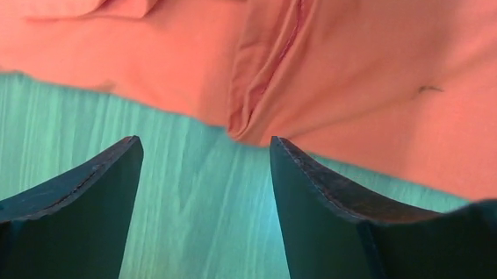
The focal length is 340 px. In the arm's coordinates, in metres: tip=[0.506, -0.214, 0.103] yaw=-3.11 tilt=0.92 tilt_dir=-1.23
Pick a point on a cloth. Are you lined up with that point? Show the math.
Cloth: at (322, 19)
Where the gripper would land, going straight down: (252, 127)
Gap right in the image ≈ 0.042 m
Gap up in the image ≈ 0.065 m
Image right, in the arm's axes = (cos(yaw), sin(yaw)) = (cos(-3.11), sin(-3.11)) = (-1.000, -0.032)
Image up, in the arm's axes = (-sin(yaw), cos(yaw)) = (0.032, -1.000)
Move = gap right × image right + gap up × image up = 0.042 × (-1.000, -0.032) + 0.065 × (0.032, -1.000) = (-0.040, -0.066) m
Target = tip + move = (0.506, -0.214) + (-0.040, -0.066) = (0.466, -0.280) m
Length of the move = √((-0.040)² + (-0.066)²) = 0.077 m
Lined up (within 0.02 m)? 0.077 ≥ 0.02, so no
